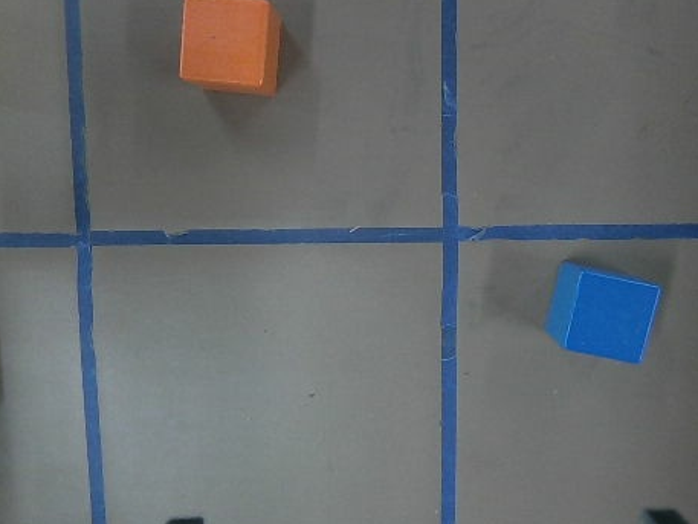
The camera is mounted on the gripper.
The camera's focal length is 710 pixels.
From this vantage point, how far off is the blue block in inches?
16.6 inches
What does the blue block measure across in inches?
2.4 inches
